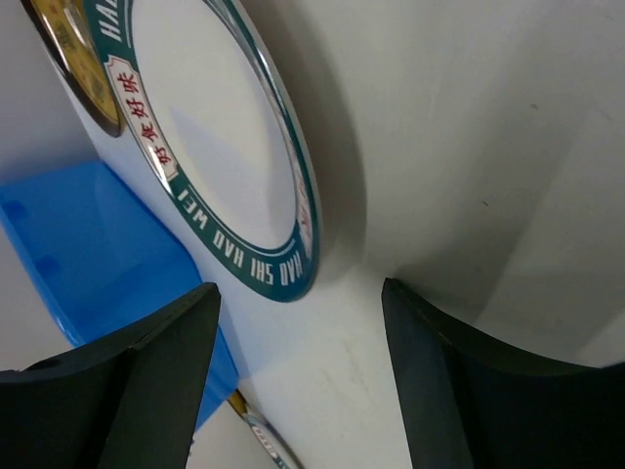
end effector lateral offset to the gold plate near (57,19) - 7 in left
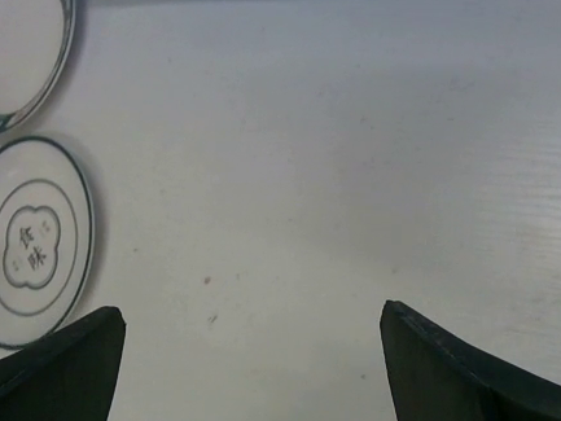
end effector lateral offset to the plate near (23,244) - 8 in left
